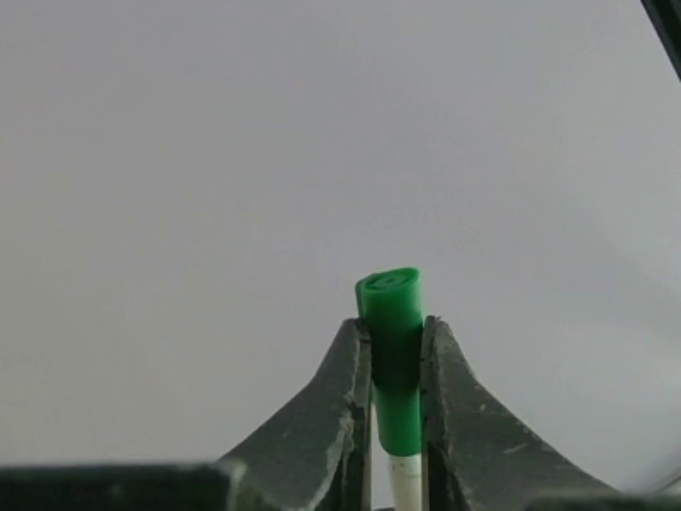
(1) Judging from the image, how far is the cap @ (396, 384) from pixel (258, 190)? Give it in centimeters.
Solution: roughly 65.7 centimetres
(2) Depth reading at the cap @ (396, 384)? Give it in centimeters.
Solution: About 14.3 centimetres.
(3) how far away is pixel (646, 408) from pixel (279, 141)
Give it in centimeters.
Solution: Roughly 53.2 centimetres.
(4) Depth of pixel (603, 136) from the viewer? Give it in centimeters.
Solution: Roughly 82.6 centimetres.
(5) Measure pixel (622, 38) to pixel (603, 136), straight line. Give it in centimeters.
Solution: Looks like 11.6 centimetres.
